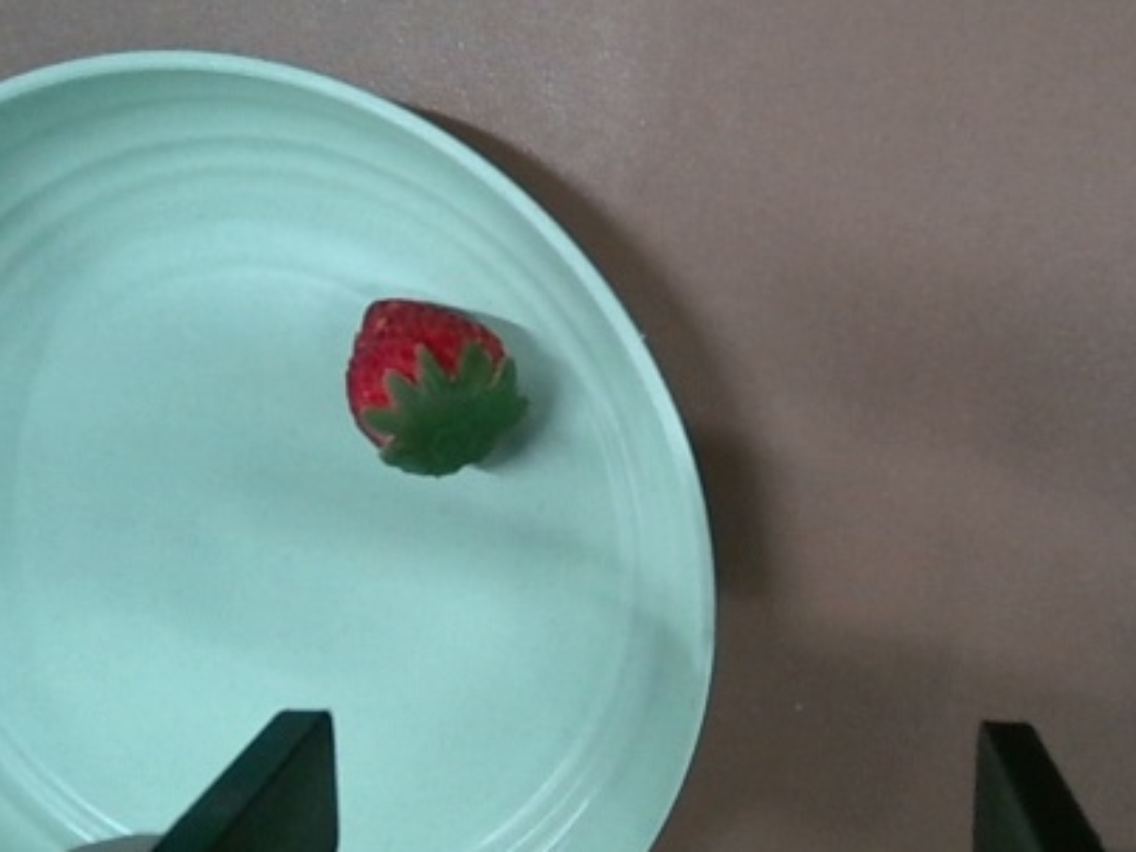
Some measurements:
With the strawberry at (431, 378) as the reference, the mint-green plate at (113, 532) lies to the left in the picture.
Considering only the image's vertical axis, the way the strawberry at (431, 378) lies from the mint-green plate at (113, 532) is up.
